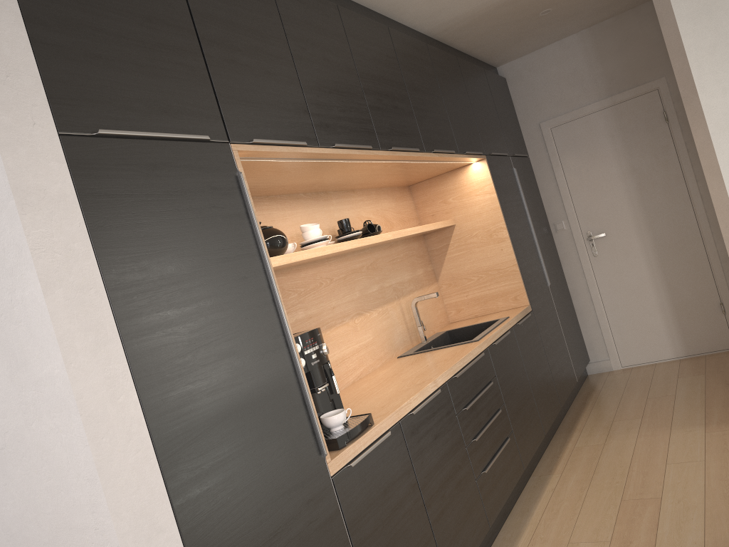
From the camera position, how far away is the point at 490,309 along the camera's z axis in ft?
14.3

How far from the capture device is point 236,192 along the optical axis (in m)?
1.93

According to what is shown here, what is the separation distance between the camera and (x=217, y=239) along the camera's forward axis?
1.81 metres

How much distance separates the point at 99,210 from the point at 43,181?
14cm

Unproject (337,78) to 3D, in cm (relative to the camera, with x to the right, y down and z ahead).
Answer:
(-12, -83, 269)

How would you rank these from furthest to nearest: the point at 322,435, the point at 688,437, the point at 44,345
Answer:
the point at 688,437, the point at 322,435, the point at 44,345

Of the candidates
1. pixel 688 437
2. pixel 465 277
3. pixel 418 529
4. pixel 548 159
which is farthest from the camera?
pixel 548 159

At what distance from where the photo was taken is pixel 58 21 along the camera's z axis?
60.0 inches

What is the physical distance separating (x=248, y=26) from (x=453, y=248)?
100 inches

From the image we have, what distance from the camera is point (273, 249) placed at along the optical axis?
264 cm

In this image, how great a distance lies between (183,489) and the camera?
58.7 inches

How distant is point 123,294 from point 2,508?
1.94 feet

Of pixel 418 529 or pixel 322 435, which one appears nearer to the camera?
pixel 322 435

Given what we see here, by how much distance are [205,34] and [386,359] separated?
2.15m

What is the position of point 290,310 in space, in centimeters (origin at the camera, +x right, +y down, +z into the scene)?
(-35, 18, 299)

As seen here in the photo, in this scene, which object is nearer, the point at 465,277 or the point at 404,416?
the point at 404,416

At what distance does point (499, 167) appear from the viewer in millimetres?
4451

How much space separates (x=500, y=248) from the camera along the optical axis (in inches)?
168

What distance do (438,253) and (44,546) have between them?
11.1 ft

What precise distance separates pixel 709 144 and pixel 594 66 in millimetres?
1907

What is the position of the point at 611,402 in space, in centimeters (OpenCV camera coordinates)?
(174, 90, 444)

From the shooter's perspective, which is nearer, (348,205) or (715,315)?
(348,205)

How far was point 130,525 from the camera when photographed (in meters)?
1.35
